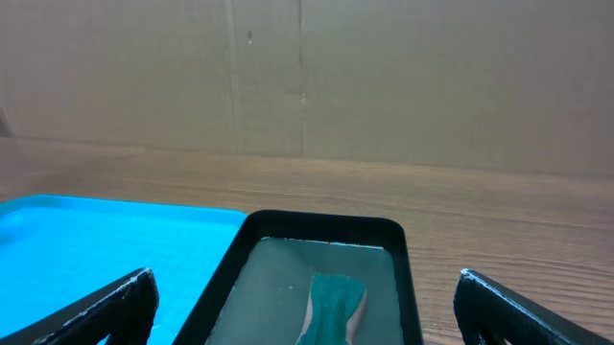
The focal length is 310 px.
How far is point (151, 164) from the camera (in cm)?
64.7
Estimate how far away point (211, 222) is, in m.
0.443
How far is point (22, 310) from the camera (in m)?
0.310
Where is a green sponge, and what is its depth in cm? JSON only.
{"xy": [338, 292], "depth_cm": 28.9}
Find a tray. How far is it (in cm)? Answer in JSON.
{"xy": [78, 241], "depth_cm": 41.2}
